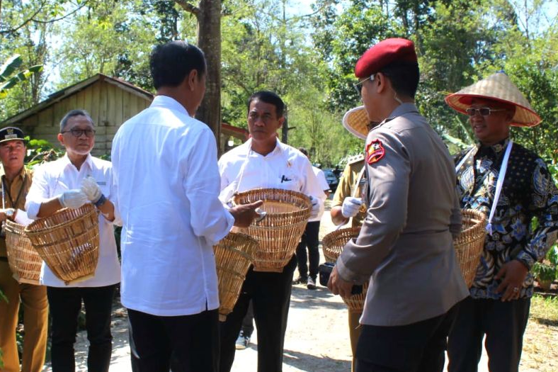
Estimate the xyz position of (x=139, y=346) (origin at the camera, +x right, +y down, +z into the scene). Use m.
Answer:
(-0.66, 0.76, 3.25)

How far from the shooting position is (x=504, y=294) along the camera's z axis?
4.00 meters

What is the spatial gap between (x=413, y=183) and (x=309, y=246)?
7052 mm

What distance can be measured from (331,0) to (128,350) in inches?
1371

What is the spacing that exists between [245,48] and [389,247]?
105 ft

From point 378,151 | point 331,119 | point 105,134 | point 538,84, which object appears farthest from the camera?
point 331,119

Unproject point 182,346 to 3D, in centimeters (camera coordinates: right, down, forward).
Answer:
(-45, 75, 318)

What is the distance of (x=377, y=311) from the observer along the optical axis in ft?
9.82

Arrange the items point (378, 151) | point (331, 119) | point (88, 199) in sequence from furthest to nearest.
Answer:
point (331, 119)
point (88, 199)
point (378, 151)

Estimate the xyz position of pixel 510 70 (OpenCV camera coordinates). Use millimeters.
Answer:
(8004, -4010, 24241)

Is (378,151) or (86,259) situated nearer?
(378,151)

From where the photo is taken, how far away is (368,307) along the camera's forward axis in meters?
3.04

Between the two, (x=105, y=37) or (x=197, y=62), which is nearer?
(x=197, y=62)

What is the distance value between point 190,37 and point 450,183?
3030cm

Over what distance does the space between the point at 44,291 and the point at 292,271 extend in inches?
71.1

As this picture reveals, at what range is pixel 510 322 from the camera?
405 cm

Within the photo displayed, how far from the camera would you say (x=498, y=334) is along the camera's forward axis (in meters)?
4.08

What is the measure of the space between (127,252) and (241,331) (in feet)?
12.3

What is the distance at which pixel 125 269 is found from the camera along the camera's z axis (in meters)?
3.26

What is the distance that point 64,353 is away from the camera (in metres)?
4.41

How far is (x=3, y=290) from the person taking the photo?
4.95 metres

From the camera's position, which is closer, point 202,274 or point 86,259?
point 202,274

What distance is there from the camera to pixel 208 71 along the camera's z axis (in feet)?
25.0
